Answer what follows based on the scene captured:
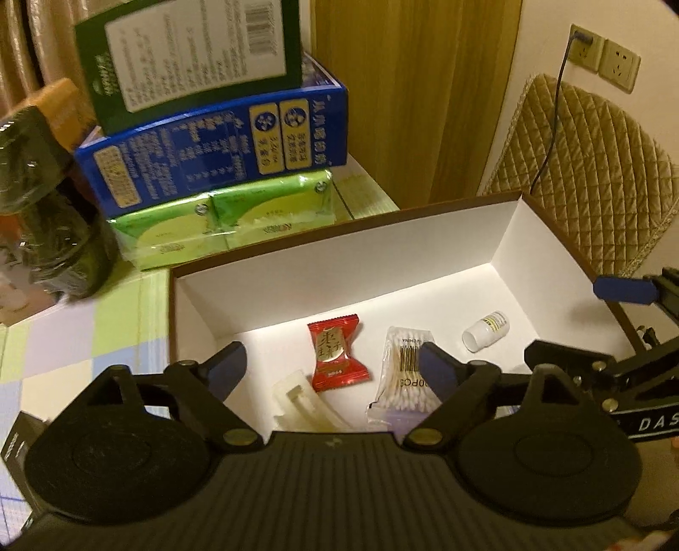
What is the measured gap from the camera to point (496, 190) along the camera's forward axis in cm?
67.6

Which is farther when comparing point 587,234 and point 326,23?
point 587,234

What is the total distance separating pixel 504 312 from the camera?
1.048 ft

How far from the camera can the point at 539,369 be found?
8.2 cm

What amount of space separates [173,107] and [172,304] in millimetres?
176

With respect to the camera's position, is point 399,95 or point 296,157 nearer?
point 296,157

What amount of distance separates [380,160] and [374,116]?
0.349 ft

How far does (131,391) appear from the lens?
0.229ft

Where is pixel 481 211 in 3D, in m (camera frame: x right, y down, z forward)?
(0.144, -0.057, 0.280)

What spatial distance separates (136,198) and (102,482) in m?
0.32

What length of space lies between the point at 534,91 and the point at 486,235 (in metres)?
0.45

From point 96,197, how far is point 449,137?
0.69 m

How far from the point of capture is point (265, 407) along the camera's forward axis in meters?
0.26

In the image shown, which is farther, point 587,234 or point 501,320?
point 587,234

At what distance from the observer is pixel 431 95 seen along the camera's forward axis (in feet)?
1.79

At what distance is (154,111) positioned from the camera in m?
0.23

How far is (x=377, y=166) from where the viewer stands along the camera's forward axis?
630mm

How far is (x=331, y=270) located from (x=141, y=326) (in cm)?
23.2

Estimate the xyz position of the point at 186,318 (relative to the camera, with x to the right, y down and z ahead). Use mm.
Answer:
(-113, 37, 224)

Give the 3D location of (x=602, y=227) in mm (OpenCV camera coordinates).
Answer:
(523, -82, 446)

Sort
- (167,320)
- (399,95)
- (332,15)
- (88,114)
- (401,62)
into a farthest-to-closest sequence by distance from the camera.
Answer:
(399,95), (401,62), (332,15), (88,114), (167,320)

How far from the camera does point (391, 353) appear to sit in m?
0.28

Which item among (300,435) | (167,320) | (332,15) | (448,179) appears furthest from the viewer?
(448,179)
